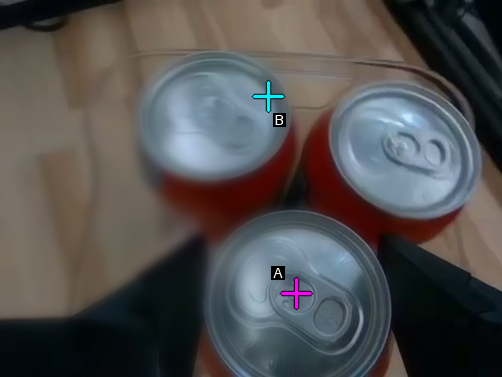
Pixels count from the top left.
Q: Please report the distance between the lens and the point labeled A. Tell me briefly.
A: I'd estimate 89 millimetres.
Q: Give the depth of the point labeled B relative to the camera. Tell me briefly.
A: I'd say 117 millimetres.
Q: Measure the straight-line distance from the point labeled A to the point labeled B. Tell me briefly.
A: ~66 millimetres
